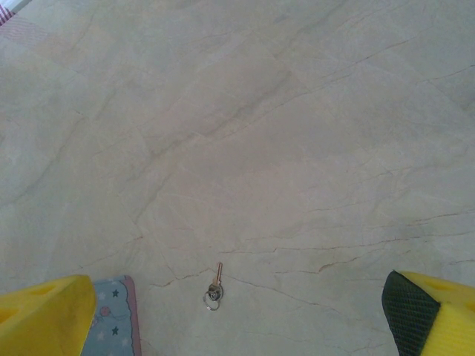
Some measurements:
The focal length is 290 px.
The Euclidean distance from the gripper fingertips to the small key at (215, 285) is 6.0 inches.
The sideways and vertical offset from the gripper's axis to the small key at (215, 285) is 0.7 inches to the left and 4.3 inches down.
